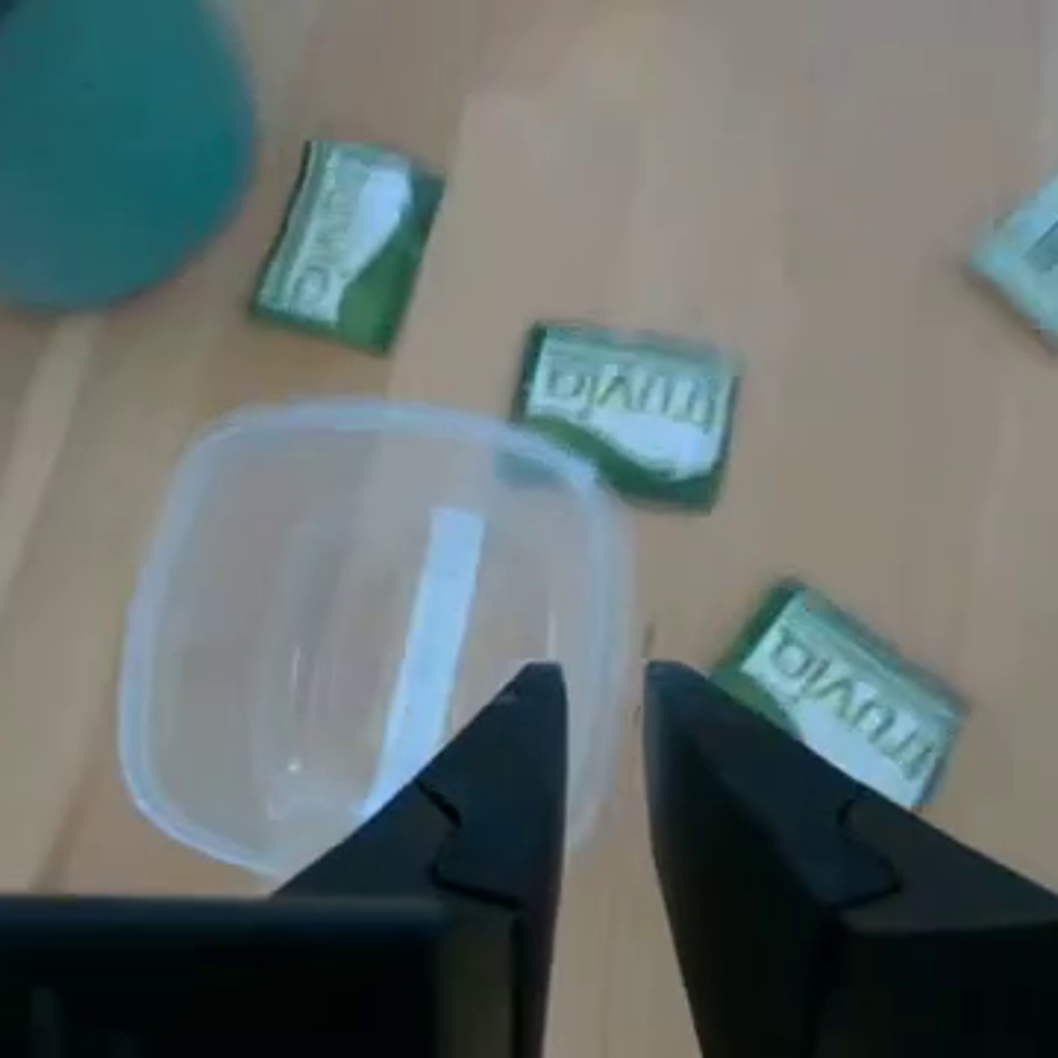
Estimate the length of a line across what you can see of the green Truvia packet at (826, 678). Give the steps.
True size ~ 4.9 cm
Opposite edges: (749, 625), (945, 762)
Size in pixels = sqrt((945 - 749)**2 + (762 - 625)**2) = 239 px
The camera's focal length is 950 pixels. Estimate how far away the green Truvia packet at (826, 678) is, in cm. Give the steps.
Depth = focal length * true size / size in pixels = 950 * 4.9 / 239 = 19.5 cm
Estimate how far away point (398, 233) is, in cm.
24.2
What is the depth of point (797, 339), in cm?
22.4
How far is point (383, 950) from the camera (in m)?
0.035
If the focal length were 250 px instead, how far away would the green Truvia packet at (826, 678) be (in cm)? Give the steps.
Depth = focal length * true size / size in pixels = 250 * 4.9 / 239 = 5.1 cm
